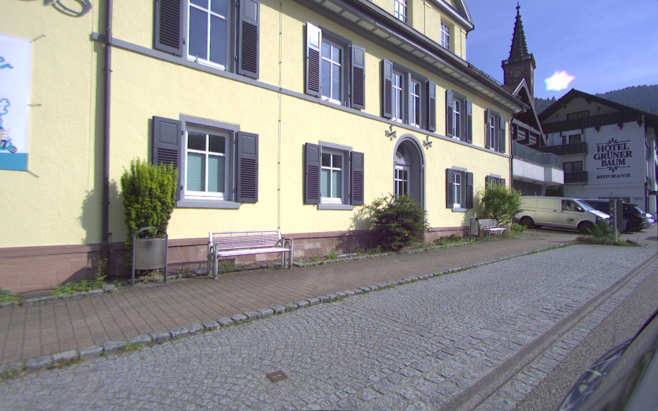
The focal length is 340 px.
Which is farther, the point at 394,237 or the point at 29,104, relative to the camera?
the point at 394,237

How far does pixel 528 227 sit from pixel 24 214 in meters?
22.9

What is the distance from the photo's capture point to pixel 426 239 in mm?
11024

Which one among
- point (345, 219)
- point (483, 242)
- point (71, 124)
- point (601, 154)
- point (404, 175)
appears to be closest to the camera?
point (71, 124)

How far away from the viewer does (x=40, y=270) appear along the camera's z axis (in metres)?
5.39

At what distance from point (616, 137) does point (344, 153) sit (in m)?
36.5

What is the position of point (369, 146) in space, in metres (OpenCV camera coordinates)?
(1.41, -1.68, 10.73)

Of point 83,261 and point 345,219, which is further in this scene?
point 345,219

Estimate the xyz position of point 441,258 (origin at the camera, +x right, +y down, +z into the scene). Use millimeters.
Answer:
(3050, 1433, 8843)

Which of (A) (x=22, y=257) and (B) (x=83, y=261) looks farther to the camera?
(B) (x=83, y=261)

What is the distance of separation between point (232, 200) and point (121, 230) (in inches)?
88.8

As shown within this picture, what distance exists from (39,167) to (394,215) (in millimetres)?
8069

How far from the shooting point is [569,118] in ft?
117

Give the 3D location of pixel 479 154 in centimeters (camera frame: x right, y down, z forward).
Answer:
(725, -211, 1586)

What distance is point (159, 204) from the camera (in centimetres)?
597

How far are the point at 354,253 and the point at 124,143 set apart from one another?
19.9 feet

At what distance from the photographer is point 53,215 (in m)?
5.58

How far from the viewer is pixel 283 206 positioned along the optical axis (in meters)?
8.56

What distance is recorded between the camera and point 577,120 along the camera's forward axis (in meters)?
40.0

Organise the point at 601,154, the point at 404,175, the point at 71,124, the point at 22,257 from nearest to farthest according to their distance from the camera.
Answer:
the point at 22,257
the point at 71,124
the point at 404,175
the point at 601,154

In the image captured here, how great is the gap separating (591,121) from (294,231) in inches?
1537

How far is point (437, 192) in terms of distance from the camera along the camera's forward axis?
13.3 m

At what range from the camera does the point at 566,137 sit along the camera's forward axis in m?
36.3
